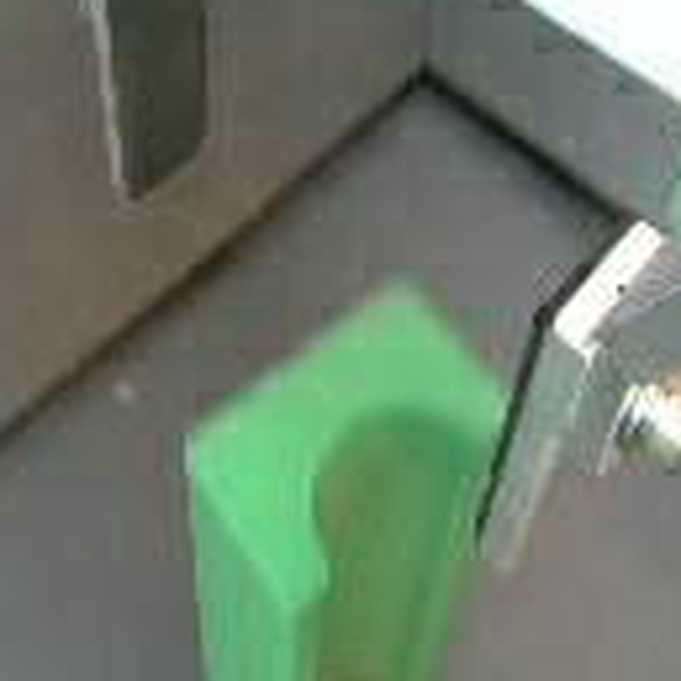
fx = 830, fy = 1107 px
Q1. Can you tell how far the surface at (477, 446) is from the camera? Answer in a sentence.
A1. The distance from the camera to the surface at (477, 446) is 6.7 inches.

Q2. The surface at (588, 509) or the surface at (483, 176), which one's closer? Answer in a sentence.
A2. Comparing the surface at (483, 176) with the surface at (588, 509), the nearer to the camera is the surface at (588, 509).

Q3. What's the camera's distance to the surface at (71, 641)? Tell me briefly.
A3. The depth of the surface at (71, 641) is 9.6 inches.

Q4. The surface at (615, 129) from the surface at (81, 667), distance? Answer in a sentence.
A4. distance from the surface at (615, 129) to the surface at (81, 667) is roughly 10.2 inches

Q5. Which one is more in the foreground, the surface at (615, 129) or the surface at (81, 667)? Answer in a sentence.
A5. Comparing the surface at (615, 129) and the surface at (81, 667), the smaller distance from the camera belongs to the surface at (81, 667).

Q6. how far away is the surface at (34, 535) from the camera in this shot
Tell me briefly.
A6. The surface at (34, 535) is at a depth of 10.3 inches.

